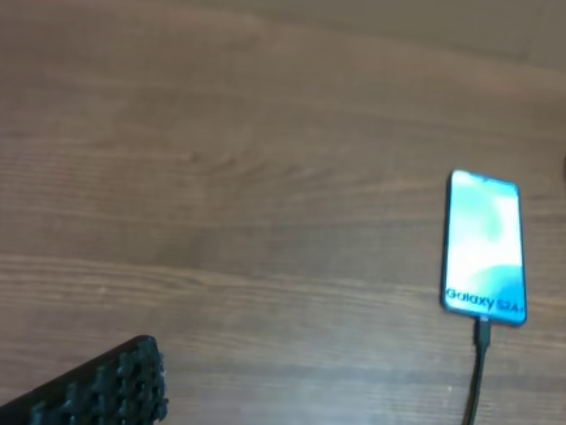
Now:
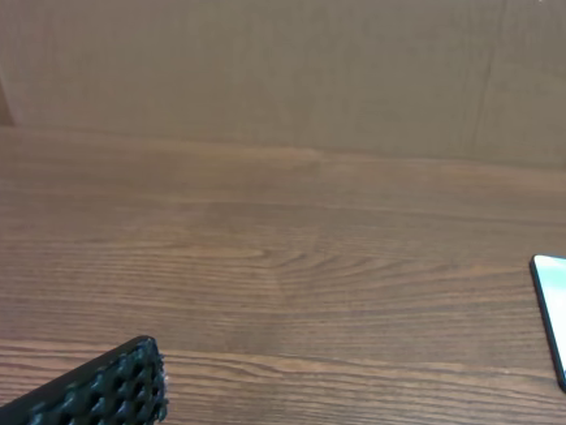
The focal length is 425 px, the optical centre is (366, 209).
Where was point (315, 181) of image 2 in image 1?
[251, 64]
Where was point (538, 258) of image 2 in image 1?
[456, 174]
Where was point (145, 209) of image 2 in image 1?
[63, 94]
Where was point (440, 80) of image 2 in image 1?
out of view
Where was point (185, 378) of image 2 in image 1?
[121, 290]
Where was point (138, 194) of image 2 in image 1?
[53, 73]
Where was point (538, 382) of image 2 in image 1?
[423, 298]
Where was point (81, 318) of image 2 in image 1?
[12, 228]
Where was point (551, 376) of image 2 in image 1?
[435, 292]
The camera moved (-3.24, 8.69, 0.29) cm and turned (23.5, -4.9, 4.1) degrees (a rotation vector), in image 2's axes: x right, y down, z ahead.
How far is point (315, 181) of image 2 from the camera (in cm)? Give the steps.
Same point in image 1: (251, 64)
Lens distortion: small
Corrected for the turn = (251, 64) rotated by (-23.5, 4.9, -4.1) degrees = (291, 251)
Shift in y = 251 − 181 = 70 px
Pixels from centre = 251 − 209 = 42 px
Depth = (focal length × move down − pixels from centre × move ahead) ÷ shift = (425 × 8.69 − 42 × 0.29) ÷ 70 = (3693.25 − 12.18) ÷ 70 = 3681.07 ÷ 70 = 52.6 cm
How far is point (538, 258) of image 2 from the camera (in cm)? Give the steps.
Same point in image 1: (456, 174)
Lens distortion: small
Corrected for the turn = (456, 174) rotated by (-23.5, 4.9, -4.1) degrees = (504, 346)
Shift in y = 346 − 258 = 88 px
Pixels from centre = 346 − 209 = 137 px
Depth = (focal length × move down − pixels from centre × move ahead) ÷ shift = (425 × 8.69 − 137 × 0.29) ÷ 88 = (3693.25 − 39.73) ÷ 88 = 3653.52 ÷ 88 = 41.5 cm
